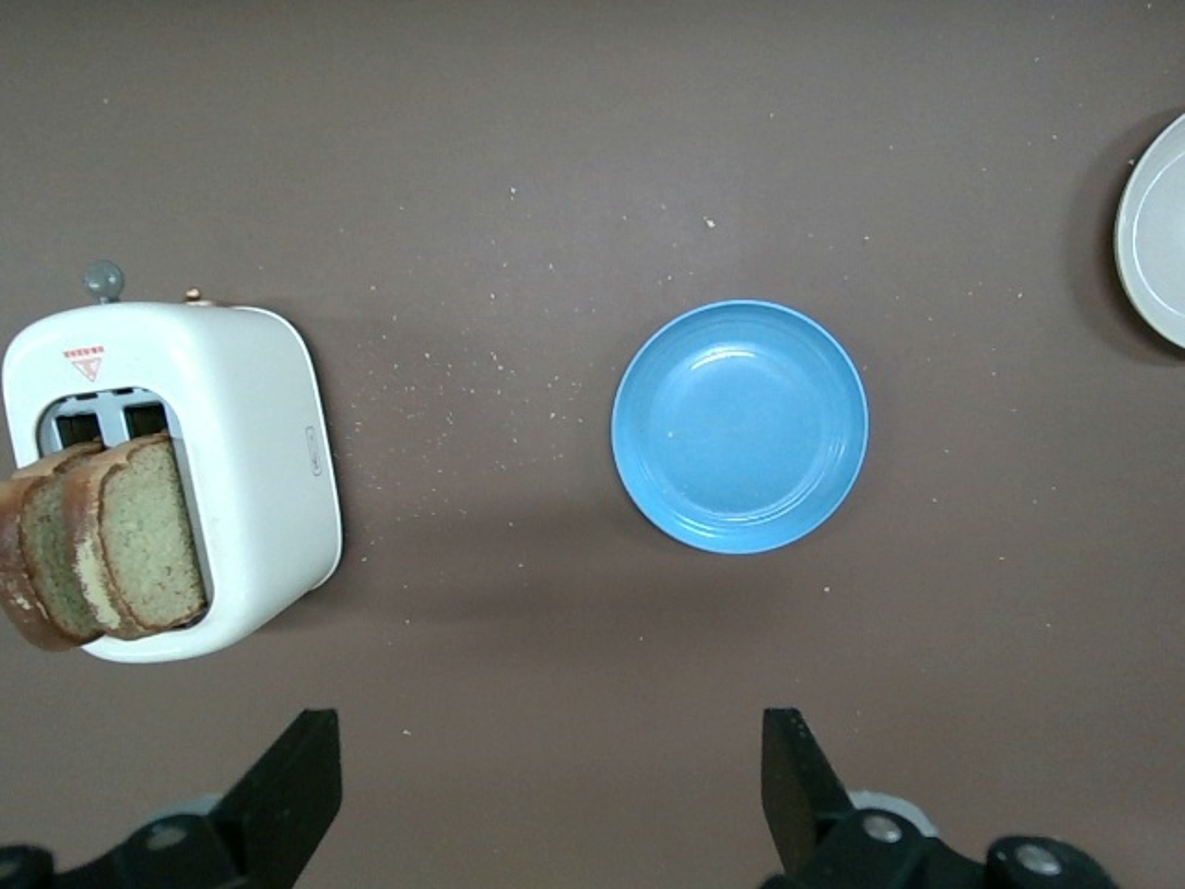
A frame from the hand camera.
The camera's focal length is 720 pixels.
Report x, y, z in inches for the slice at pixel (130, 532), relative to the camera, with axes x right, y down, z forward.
(-9.9, 1.7, 15.1)

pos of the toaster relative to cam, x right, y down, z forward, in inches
(-11.2, -1.9, 16.4)

